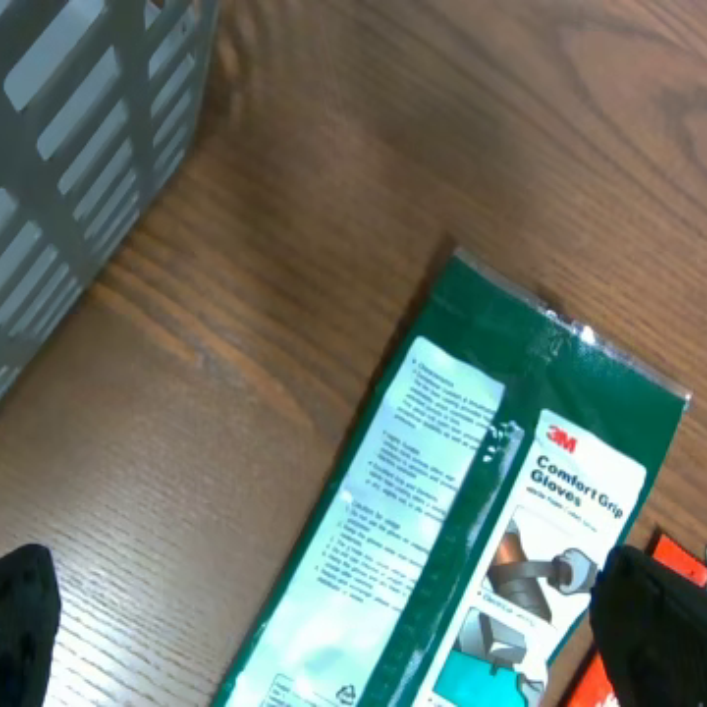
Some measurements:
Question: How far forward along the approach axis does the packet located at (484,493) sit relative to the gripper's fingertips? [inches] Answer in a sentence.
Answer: Measured along the approach axis, the fingertips are short of the packet located at (484,493) by 6.2 in.

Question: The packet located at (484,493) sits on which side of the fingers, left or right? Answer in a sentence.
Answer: Measured against the claw, the packet located at (484,493) lies right.

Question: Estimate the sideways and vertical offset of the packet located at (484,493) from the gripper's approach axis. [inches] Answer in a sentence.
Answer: To center the packet located at (484,493) on the tool axis, the gripper moves 2.8 in right and 4.3 in down.

